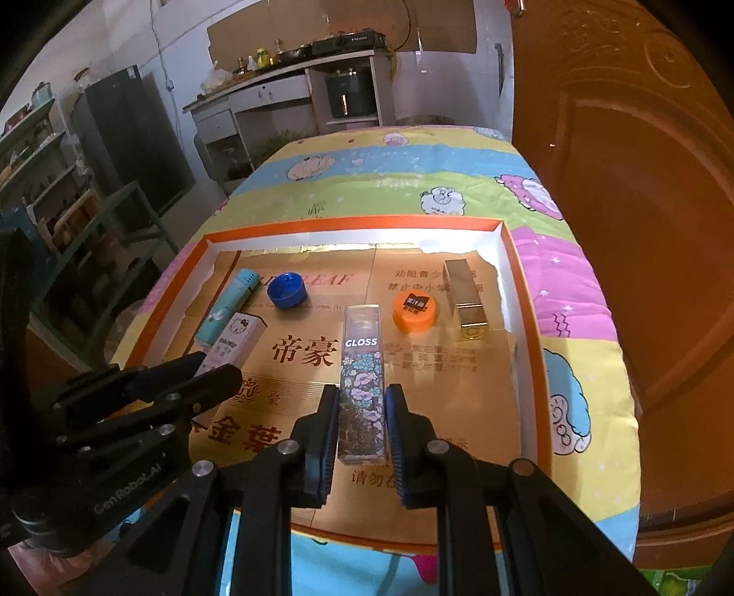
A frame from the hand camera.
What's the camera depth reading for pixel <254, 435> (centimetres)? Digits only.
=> 15.3
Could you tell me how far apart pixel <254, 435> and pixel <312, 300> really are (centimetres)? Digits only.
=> 11.2
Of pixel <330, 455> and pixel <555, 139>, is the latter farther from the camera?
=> Yes
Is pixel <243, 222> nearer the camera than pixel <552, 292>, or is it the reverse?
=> pixel <552, 292>
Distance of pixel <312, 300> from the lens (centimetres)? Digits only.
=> 21.9
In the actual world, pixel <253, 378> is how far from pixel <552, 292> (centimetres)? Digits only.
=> 23.8
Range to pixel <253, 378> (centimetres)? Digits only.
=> 18.2
